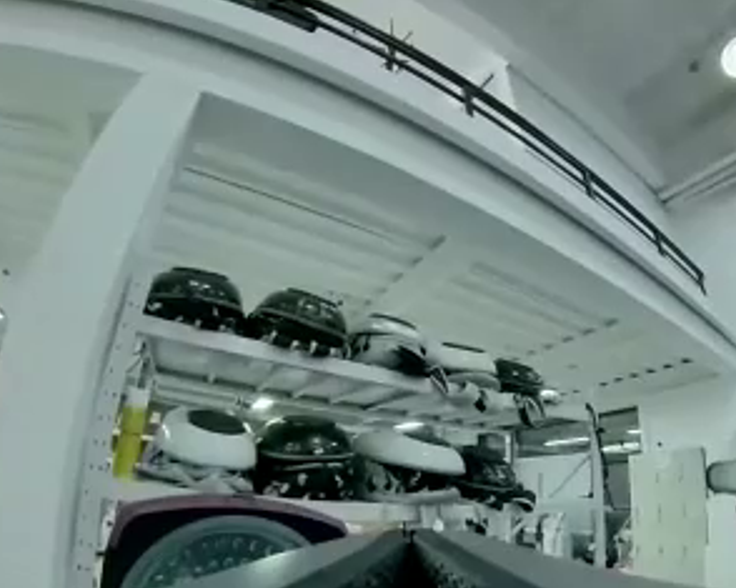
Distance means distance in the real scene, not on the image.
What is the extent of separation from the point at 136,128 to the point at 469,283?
2214 millimetres

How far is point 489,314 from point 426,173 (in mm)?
1843

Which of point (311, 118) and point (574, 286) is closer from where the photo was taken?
point (311, 118)

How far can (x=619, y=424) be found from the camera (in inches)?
174.91

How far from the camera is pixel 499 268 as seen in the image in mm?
2464

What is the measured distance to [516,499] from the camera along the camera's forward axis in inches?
47.08

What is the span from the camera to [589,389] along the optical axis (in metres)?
4.780

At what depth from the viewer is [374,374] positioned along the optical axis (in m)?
1.189

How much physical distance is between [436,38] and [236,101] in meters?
2.912

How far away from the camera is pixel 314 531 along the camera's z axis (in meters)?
0.359

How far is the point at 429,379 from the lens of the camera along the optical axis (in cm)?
126.9

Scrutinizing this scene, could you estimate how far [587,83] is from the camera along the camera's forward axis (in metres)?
3.626

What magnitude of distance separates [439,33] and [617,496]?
5.918 meters

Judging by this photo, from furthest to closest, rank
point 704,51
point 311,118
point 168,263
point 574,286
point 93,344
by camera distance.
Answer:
1. point 704,51
2. point 168,263
3. point 574,286
4. point 311,118
5. point 93,344

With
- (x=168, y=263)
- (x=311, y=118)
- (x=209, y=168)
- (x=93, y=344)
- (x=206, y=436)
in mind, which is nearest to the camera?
(x=93, y=344)

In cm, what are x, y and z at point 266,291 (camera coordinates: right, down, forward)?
(-80.3, -2.8, 298.6)

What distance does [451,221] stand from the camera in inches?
68.34

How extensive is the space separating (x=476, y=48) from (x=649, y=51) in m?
2.053

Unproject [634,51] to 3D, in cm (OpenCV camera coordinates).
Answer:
(283.9, -281.0, 331.8)

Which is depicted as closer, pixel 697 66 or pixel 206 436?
pixel 206 436

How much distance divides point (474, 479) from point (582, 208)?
1.571 meters

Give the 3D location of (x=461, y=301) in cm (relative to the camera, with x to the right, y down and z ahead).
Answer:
(73.5, 5.1, 291.6)

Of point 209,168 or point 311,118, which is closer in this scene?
point 311,118
